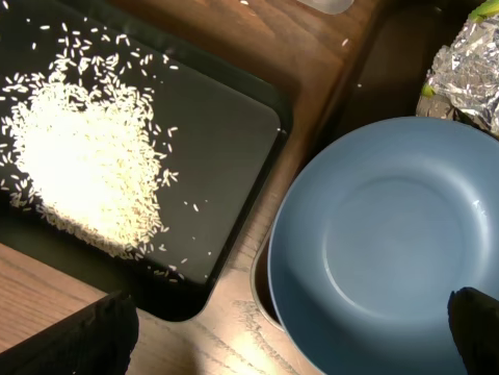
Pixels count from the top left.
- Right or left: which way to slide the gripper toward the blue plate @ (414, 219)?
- Right.
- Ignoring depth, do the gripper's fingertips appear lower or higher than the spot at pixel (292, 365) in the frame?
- Higher.
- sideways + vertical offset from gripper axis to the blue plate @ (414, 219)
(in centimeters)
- 10 cm to the right, 7 cm down.
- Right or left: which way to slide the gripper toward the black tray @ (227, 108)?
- Left.
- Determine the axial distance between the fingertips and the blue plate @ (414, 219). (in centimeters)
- 17 cm.
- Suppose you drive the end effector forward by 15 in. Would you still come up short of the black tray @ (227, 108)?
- Nope.
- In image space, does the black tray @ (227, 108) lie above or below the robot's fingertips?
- Above.
